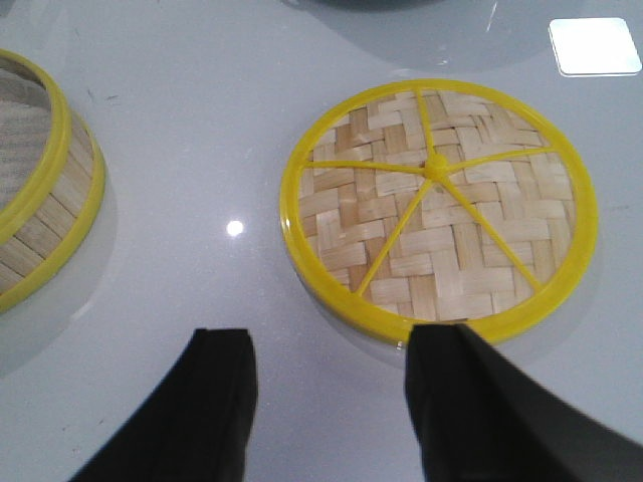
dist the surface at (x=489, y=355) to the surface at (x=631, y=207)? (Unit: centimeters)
Roughly 32.9 cm

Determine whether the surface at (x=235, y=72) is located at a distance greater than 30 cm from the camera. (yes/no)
Yes

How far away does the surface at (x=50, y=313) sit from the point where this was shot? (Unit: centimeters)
Roughly 34.8 cm

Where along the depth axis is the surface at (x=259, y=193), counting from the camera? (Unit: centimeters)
Roughly 38.7 cm

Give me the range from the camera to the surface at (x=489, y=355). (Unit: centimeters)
Roughly 9.4 cm

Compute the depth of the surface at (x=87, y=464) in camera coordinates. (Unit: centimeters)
Roughly 7.2 cm

